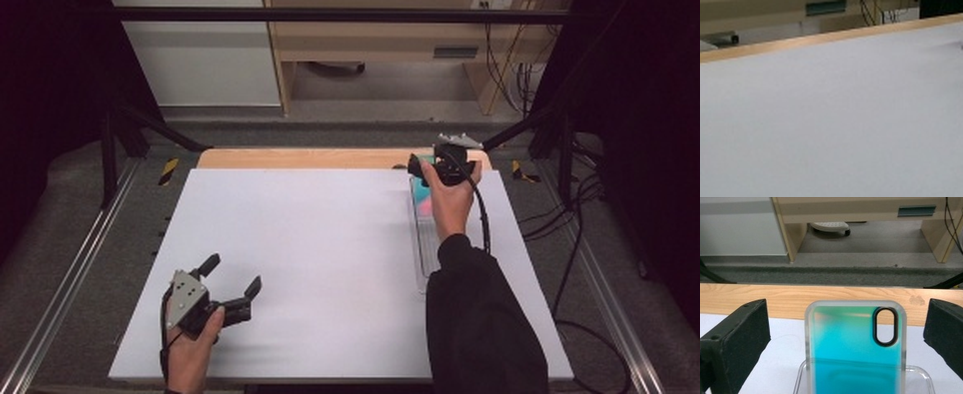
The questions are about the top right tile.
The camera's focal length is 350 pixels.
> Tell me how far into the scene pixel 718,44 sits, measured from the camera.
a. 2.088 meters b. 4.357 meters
a. 2.088 meters
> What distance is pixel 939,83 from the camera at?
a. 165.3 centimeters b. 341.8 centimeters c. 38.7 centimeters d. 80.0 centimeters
c. 38.7 centimeters
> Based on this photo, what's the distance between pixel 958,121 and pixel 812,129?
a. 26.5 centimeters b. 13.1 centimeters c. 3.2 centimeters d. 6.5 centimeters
b. 13.1 centimeters
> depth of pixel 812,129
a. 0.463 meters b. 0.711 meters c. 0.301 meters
c. 0.301 meters
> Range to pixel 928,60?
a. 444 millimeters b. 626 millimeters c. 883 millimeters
a. 444 millimeters
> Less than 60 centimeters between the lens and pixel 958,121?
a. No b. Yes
b. Yes
